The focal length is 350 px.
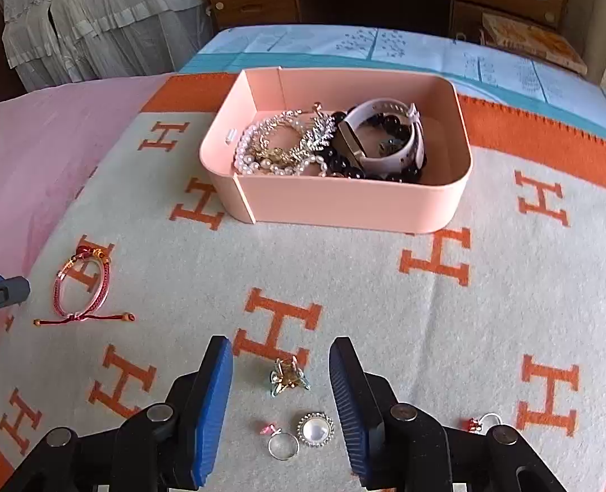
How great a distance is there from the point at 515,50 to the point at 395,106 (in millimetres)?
610

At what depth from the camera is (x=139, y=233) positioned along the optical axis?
25.4cm

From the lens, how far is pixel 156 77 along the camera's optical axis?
26.07 inches

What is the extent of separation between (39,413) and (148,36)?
4.614 feet

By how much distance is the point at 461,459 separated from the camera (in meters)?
0.065

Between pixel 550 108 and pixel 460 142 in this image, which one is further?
pixel 550 108

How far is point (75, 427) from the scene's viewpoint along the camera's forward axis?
175 millimetres

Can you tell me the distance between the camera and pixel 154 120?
0.339 metres

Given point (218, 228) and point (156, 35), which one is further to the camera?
point (156, 35)

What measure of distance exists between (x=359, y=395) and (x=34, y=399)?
0.844 feet

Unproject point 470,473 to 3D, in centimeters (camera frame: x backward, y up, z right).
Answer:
(-6.3, -5.4, 4.2)

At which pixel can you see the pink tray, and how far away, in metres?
(355, 207), 0.210 metres

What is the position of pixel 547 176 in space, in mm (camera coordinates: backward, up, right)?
(-232, 60, 206)

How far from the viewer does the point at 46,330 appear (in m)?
0.218

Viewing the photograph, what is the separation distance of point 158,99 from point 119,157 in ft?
0.330

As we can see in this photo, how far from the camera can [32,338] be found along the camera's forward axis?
0.707ft

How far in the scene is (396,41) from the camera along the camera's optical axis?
371 millimetres

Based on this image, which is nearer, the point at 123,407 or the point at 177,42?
the point at 123,407
